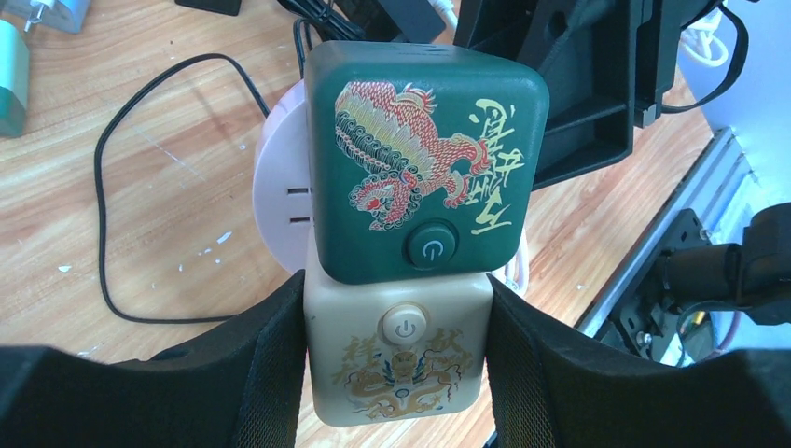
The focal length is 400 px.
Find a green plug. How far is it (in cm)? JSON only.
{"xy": [426, 112], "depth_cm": 9.3}
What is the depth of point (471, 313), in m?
0.116
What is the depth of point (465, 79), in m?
0.093
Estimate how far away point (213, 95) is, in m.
0.231
